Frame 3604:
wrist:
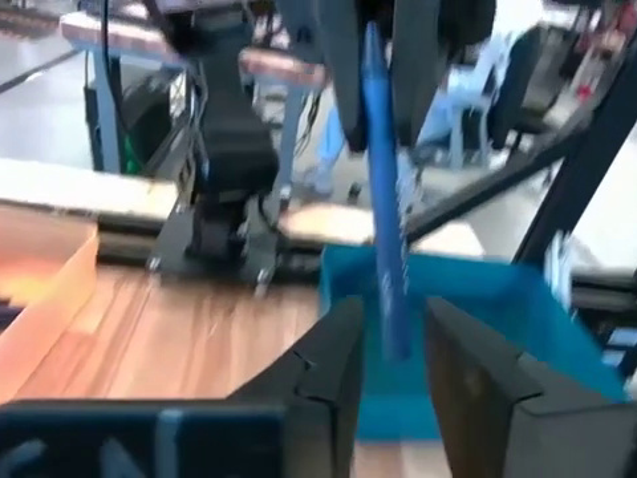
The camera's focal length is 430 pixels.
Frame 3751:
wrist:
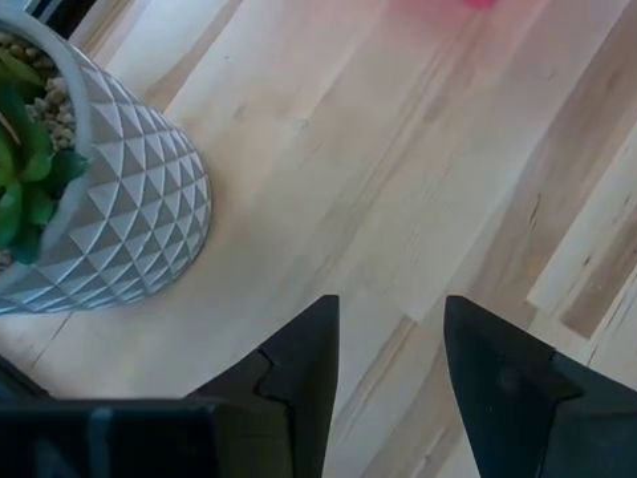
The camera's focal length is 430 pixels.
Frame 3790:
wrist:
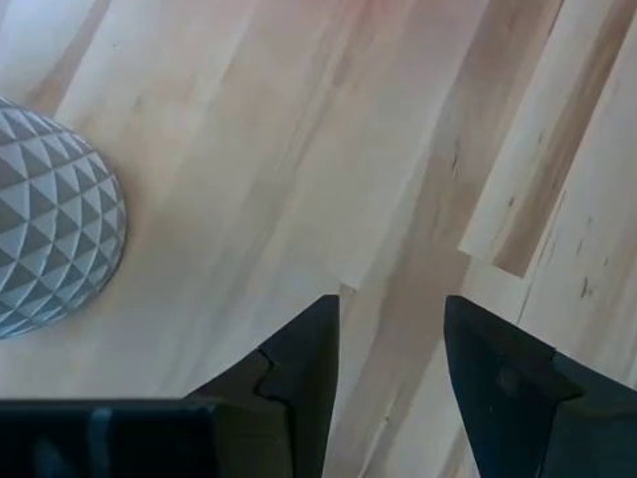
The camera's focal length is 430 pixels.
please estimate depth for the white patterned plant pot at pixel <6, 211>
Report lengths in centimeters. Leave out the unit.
18

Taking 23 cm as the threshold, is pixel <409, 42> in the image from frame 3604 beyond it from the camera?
no

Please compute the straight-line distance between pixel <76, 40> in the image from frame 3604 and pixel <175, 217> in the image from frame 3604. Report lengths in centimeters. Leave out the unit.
116

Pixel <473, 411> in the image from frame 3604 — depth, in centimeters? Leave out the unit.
7

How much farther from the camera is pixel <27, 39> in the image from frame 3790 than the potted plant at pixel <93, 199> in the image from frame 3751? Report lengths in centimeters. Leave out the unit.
12

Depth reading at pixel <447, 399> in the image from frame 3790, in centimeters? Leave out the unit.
25

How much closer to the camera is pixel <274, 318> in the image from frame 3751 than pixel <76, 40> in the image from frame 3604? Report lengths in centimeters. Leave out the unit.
108

